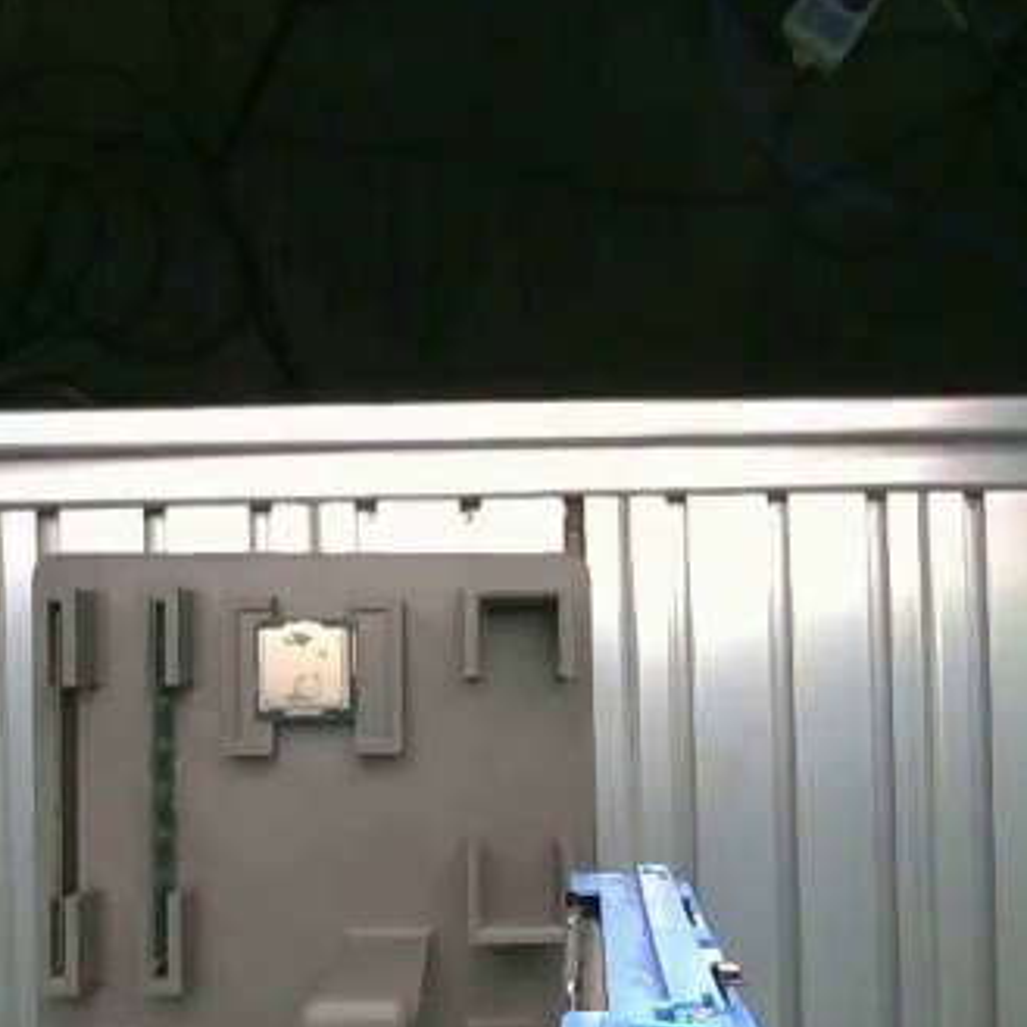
Prompt: Which edge of the image, left or right, should be trimmed inward to remove the disk at column 660, row 994 while keeping the small chip at column 304, row 666?
Response: Right

Prompt: Swinging the camera to the left, is the fixture plate at column 310, row 850 lost from view earlier or later than the middle of the current shot?
Response: Later

Prompt: If you faced the camera, which of your ears, left or right, would be nearer to the fixture plate at column 310, row 850?
Response: Right

Prompt: If the camera image were flipped horizontally, on which side of the small chip at column 304, row 666 would the disk at column 660, row 994 appear, left or right?
Response: Left

